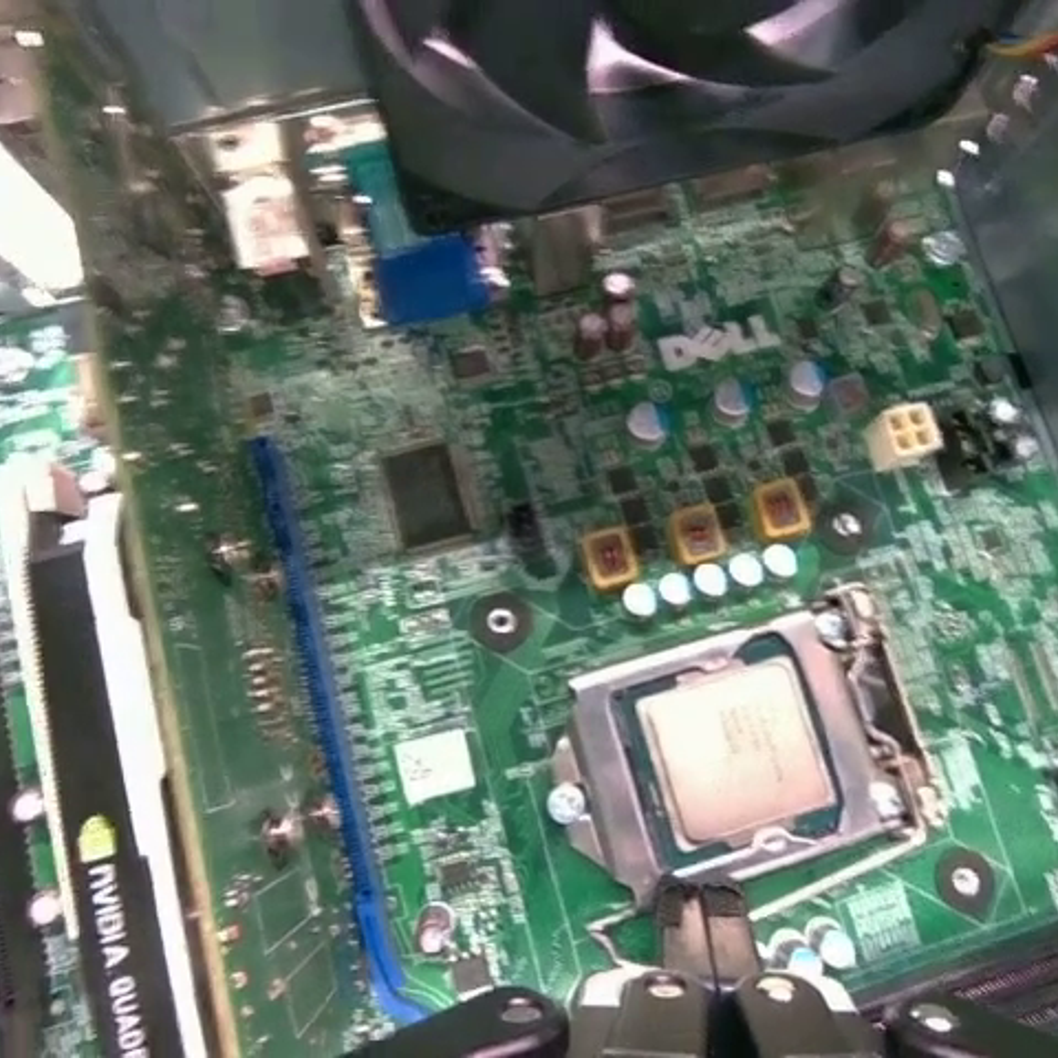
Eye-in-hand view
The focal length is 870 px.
<question>Can you estimate how wide the cpu actually is? Answer in centimeters. A rough figure will do. Just the number.</question>
<answer>3</answer>
<question>From this vantage point, how far off is the green motherboard? Answer in centimeters. A rough figure will do. Just the number.</question>
<answer>17</answer>
<question>please estimate depth for the cpu
Answer in centimeters. A rough figure will do. Just the number.</question>
<answer>17</answer>
<question>Say how far the cpu at (735, 752) is from the green motherboard at (457, 706). Answer in centimeters. A rough figure will do. Just the number.</question>
<answer>6</answer>
